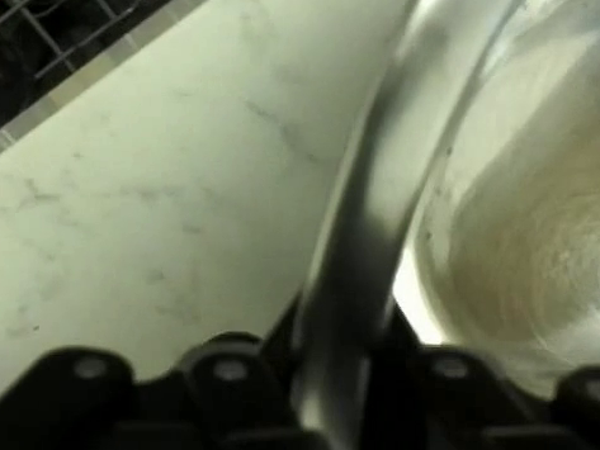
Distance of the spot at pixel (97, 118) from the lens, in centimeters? 31.2 cm
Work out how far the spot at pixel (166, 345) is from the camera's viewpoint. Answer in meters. 0.355 m
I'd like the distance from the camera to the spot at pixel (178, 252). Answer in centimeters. 33.9 cm
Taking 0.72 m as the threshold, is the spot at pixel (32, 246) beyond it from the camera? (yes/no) No
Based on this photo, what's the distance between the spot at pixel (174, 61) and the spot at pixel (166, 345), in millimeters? 112 mm
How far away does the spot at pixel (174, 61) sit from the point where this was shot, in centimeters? 30.8 cm
